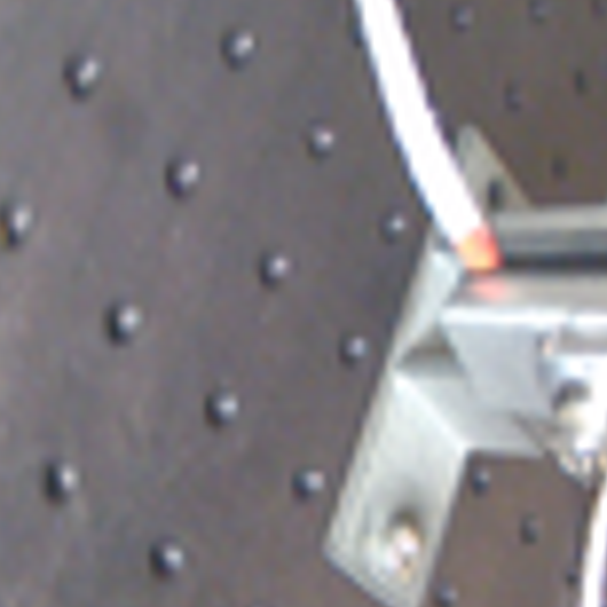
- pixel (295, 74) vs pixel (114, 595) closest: Pixel (114, 595).
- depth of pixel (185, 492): 0.156 meters.
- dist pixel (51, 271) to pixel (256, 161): 0.047 meters.
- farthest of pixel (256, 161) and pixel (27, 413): Pixel (256, 161).
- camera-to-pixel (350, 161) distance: 0.183 meters.
